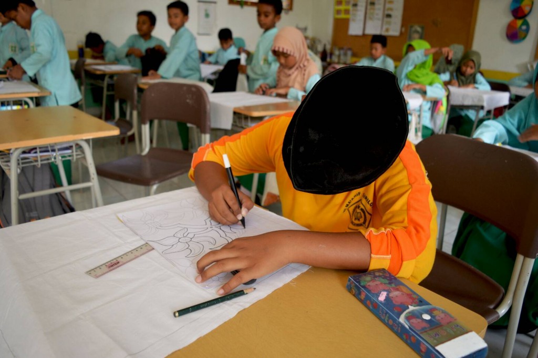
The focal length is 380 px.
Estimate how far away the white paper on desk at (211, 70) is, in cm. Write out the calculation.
Edges: (200, 66), (223, 67)
True span across the line of sight ≈ 32.2 cm
Span in the image = sqrt((223 - 200)^2 + (67 - 66)^2) = 23 px
Distance = focal length * true span / span in the image = 380 * 32.2 / 23 = 532.0 cm
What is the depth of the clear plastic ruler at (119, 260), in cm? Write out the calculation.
Edges: (89, 275), (151, 245)
True span across the line of sight ≈ 12.2 cm
Span in the image = sqrt((151 - 89)^2 + (275 - 245)^2) = 69 px
Distance = focal length * true span / span in the image = 380 * 12.2 / 69 = 67.2 cm
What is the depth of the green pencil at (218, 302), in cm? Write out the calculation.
Edges: (173, 315), (255, 288)
True span across the line of sight ≈ 12.9 cm
Span in the image = sqrt((255 - 173)^2 + (315 - 288)^2) = 86 px
Distance = focal length * true span / span in the image = 380 * 12.9 / 86 = 57.0 cm
